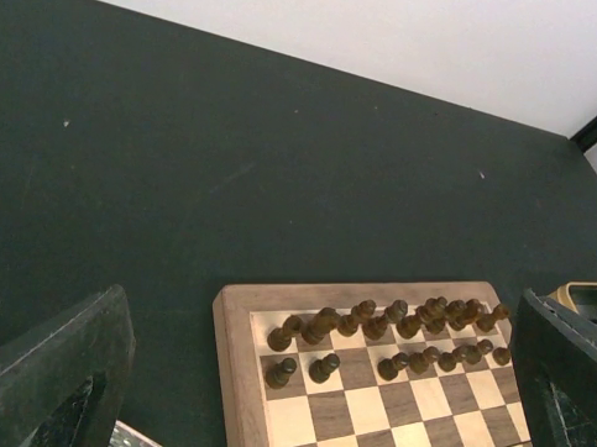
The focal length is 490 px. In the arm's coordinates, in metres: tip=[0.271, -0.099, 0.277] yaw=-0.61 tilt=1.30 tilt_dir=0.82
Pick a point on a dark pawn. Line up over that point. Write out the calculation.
Dark pawn: at (278, 373)
Where the gripper would land: below the picture
Offset right in the picture ~ 0.079 m
Offset up in the picture ~ 0.087 m
Picture right, in the arm's axes = (cos(yaw), sin(yaw)) = (cos(-0.61), sin(-0.61)) = (0.820, -0.573)
Picture up, in the arm's axes = (-sin(yaw), cos(yaw)) = (0.573, 0.820)
Move = offset right * picture right + offset up * picture up = 0.079 * (0.820, -0.573) + 0.087 * (0.573, 0.820) = (0.115, 0.026) m
Goal = tip + move = (0.271, -0.099) + (0.115, 0.026) = (0.386, -0.073) m
Length of the move = sqrt(0.115**2 + 0.026**2) = 0.118 m
Lined up already (within 0.02 m)? 0.118 >= 0.02, so no
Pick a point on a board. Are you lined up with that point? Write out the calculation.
Board: at (469, 404)
Where the gripper would land: below the picture
Offset right in the picture ~ 0.252 m
Offset up in the picture ~ 0.100 m
Picture right, in the arm's axes = (cos(yaw), sin(yaw)) = (cos(-0.61), sin(-0.61)) = (0.820, -0.573)
Picture up, in the arm's axes = (-sin(yaw), cos(yaw)) = (0.573, 0.820)
Move = offset right * picture right + offset up * picture up = 0.252 * (0.820, -0.573) + 0.100 * (0.573, 0.820) = (0.264, -0.062) m
Goal = tip + move = (0.271, -0.099) + (0.264, -0.062) = (0.535, -0.161) m
Length of the move = sqrt(0.264**2 + (-0.062)**2) = 0.271 m
Lined up (within 0.02 m)? 0.271 >= 0.02, so no
